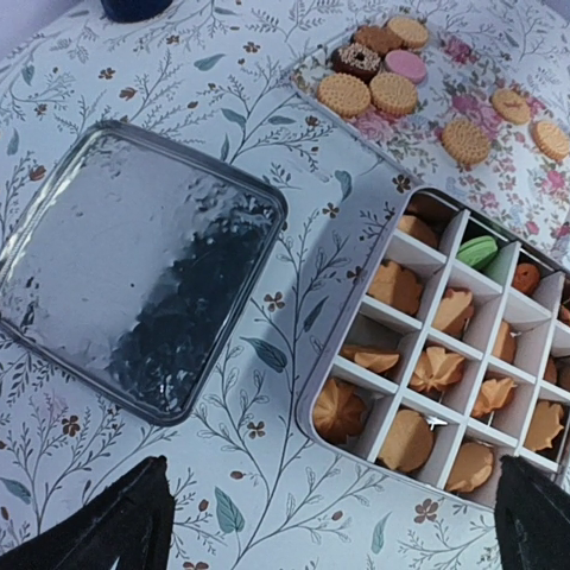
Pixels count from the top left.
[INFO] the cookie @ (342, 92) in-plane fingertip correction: Right by 0.007 m / up by 0.094 m
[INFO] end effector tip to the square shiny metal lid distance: 0.225 m
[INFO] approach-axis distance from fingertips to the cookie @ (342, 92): 0.305 m
